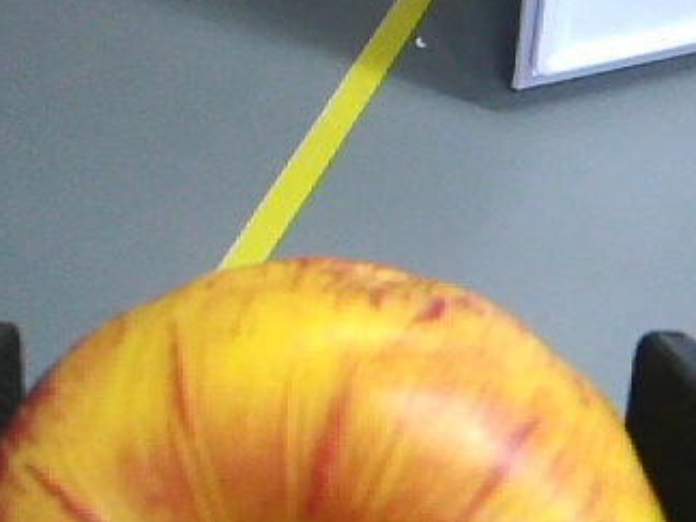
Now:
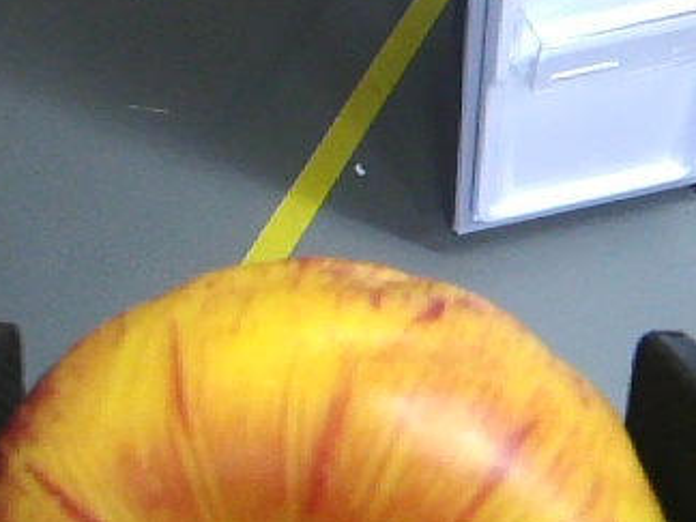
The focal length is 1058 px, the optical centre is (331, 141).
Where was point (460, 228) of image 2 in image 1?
[519, 84]
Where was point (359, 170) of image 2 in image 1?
[420, 43]
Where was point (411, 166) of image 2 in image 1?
[467, 38]
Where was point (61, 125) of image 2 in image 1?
[138, 8]
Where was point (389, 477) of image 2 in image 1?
moved
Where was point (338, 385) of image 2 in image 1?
moved
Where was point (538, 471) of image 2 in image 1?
moved
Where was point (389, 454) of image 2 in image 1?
moved
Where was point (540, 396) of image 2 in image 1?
on the gripper
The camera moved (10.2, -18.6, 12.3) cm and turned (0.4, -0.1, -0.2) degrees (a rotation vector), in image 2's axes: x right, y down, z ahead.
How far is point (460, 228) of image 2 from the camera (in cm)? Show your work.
In image 1: (519, 84)
Lens distortion: small
Corrected for the turn = (519, 84) rotated by (-0.4, 0.1, 0.2) degrees = (521, 92)
Disparity in y = 92 − 228 = -136 px
Pixels from centre = 92 − 141 = -49 px
Depth = (focal length × move down − pixels from centre × move ahead) / disparity = (1058 × (-18.6) − (-49) × 12.3) / (-136) = (-19678.8 − (-602.7)) / (-136) = -19076.1 / (-136) = 140.3 cm
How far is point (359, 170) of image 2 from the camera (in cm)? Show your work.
In image 1: (420, 43)
Lens distortion: small
Corrected for the turn = (420, 43) rotated by (-0.4, 0.1, 0.2) degrees = (422, 51)
Disparity in y = 51 − 170 = -119 px
Pixels from centre = 51 − 141 = -90 px
Depth = (focal length × move down − pixels from centre × move ahead) / disparity = (1058 × (-18.6) − (-90) × 12.3) / (-119) = (-19678.8 − (-1107)) / (-119) = -18571.8 / (-119) = 156.1 cm
